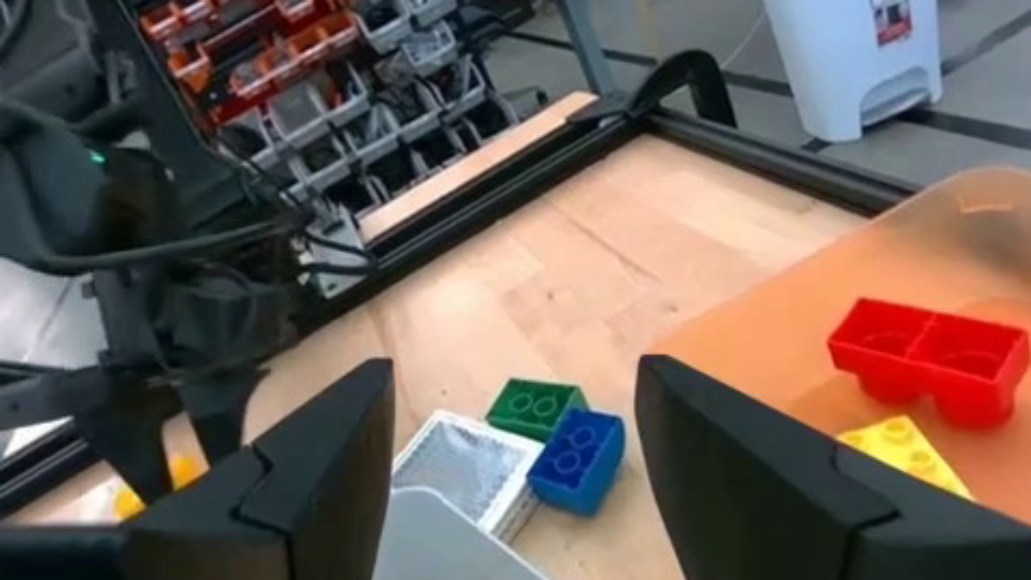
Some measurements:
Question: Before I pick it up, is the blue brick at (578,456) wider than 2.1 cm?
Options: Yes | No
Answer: Yes

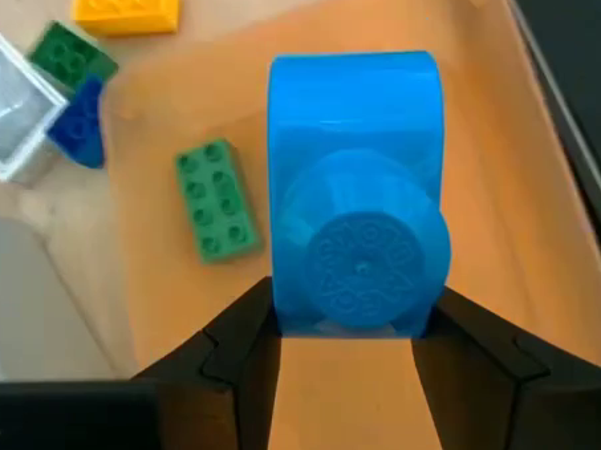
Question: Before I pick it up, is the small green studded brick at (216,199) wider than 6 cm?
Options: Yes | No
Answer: No

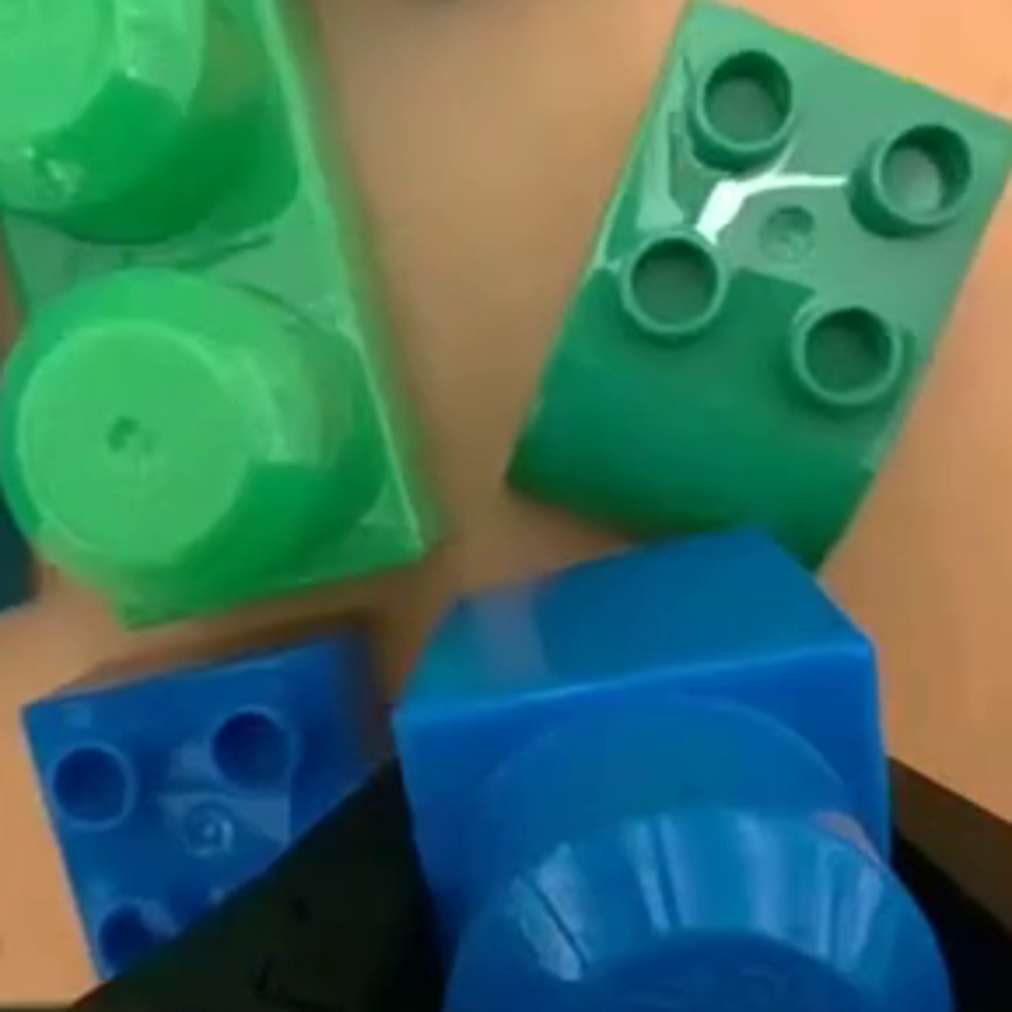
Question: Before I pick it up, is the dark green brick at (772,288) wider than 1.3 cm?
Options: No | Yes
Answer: Yes

